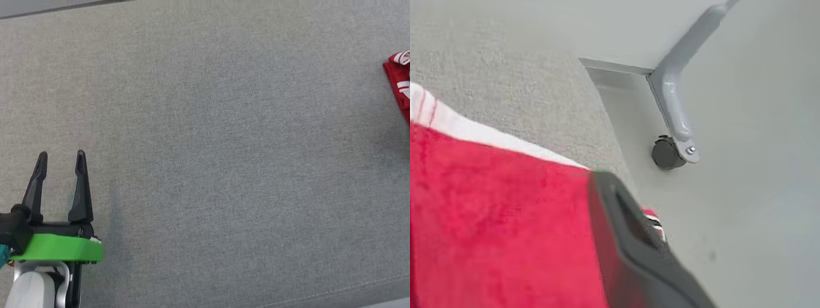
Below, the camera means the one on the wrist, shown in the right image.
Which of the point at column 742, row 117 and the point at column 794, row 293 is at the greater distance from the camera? Depth comparison of the point at column 742, row 117 and the point at column 794, row 293: the farther is the point at column 742, row 117.
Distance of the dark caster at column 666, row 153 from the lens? Relative to the camera, the dark caster at column 666, row 153 sits at a depth of 97 centimetres.
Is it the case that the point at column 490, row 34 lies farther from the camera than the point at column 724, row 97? no
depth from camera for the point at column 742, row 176 The range from the camera to the point at column 742, row 176 is 110 centimetres.
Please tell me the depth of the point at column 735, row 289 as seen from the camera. The depth of the point at column 735, row 289 is 91 centimetres.
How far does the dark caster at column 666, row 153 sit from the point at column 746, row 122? The distance separating the point at column 746, row 122 and the dark caster at column 666, row 153 is roughly 34 centimetres.
